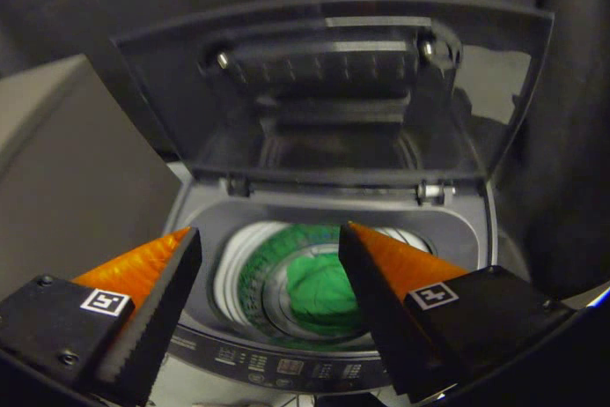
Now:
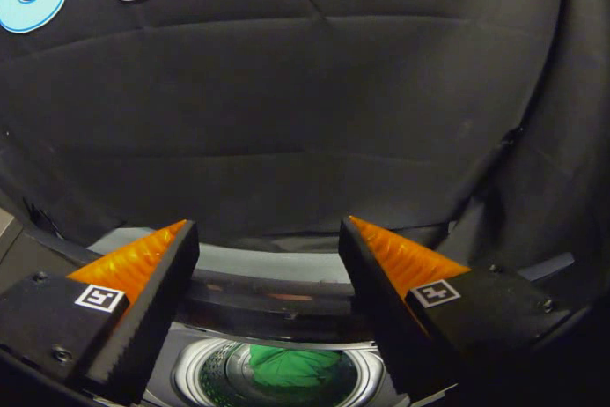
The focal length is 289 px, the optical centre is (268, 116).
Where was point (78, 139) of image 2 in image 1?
[121, 64]
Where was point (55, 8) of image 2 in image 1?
out of view
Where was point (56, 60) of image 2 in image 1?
out of view
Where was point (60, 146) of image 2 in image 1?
[102, 76]
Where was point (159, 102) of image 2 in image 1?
[199, 14]
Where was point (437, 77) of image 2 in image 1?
out of view
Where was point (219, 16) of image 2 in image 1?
out of view
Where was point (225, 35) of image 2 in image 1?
out of view
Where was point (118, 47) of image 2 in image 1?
out of view
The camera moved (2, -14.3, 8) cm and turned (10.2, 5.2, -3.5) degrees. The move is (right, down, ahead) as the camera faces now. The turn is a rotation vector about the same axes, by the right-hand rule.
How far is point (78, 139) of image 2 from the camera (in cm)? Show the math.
Same point in image 1: (121, 64)
Lens distortion: too large to triangulate
Estimated depth ≈ 66.7 cm
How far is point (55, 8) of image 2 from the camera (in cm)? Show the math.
Same point in image 1: out of view, so can't triangulate
Estimated depth ≈ 45.2 cm
